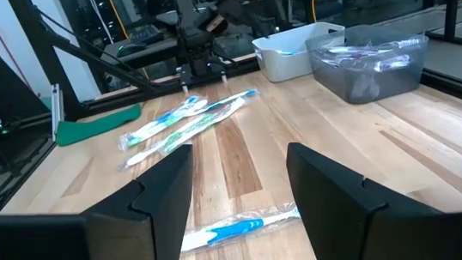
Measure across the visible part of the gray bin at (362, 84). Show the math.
Actual span ≈ 20.0 cm
Edges: (314, 76), (426, 48)
Apparent span = √((426 − 314)² + (76 − 48)²) = 115 px
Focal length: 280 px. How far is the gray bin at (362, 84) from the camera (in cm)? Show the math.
Depth = focal length × actual span ÷ apparent span = 280 × 20.0 ÷ 115 = 48.7 cm
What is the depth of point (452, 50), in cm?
261.5
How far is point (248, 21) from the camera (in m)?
0.407
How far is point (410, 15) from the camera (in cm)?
382.3
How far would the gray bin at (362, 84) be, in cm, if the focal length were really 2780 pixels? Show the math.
Depth = focal length × actual span ÷ apparent span = 2780 × 20.0 ÷ 115 = 483.5 cm
